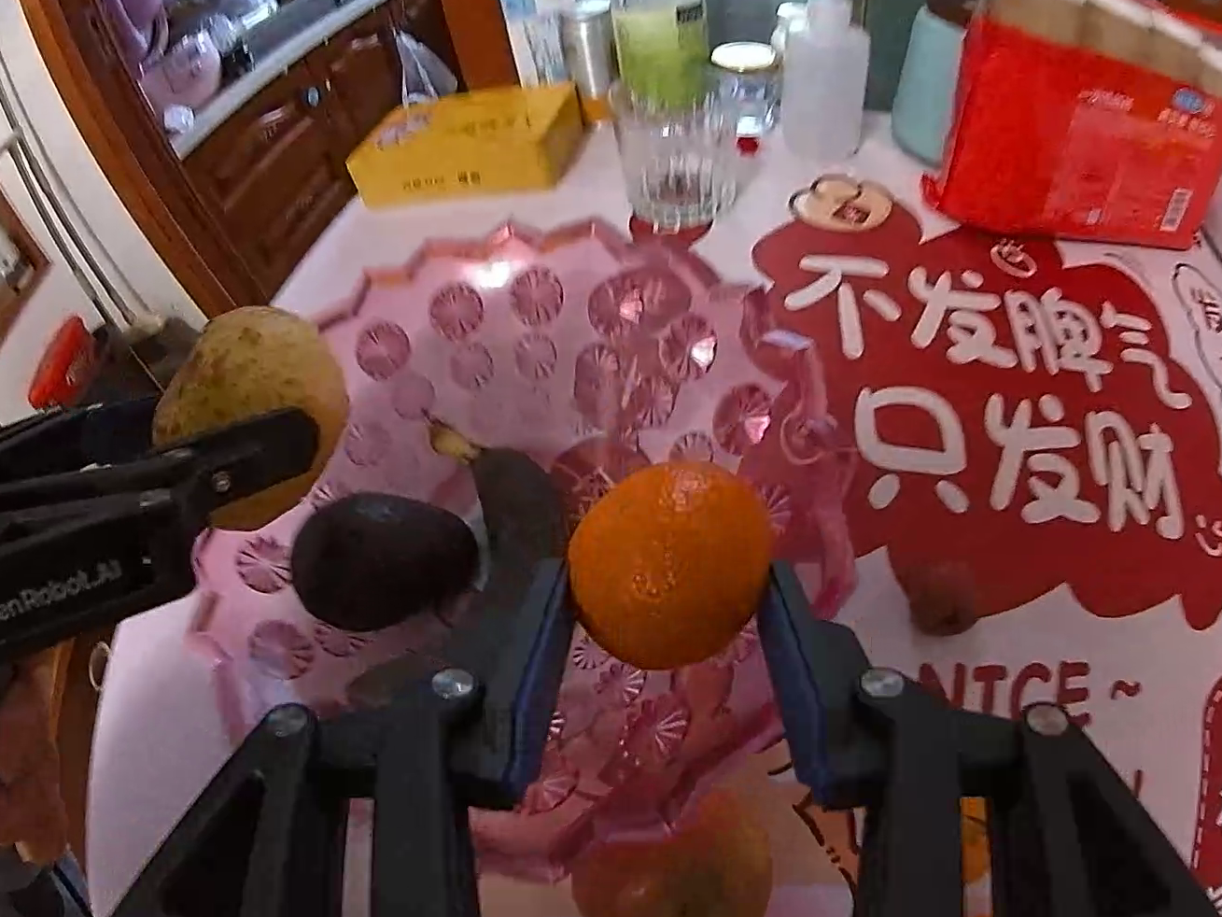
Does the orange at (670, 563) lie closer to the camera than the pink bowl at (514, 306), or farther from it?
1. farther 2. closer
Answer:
2. closer
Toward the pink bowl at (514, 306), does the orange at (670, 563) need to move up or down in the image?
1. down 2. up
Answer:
2. up
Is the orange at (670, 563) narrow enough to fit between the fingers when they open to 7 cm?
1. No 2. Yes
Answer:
2. Yes
